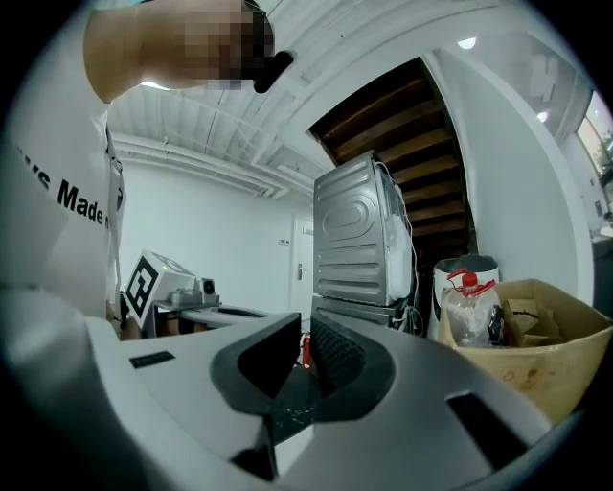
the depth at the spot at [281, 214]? 2.57 metres
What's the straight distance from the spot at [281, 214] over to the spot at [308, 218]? 0.67 metres
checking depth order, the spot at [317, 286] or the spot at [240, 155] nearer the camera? the spot at [317, 286]
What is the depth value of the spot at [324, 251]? 0.90 metres
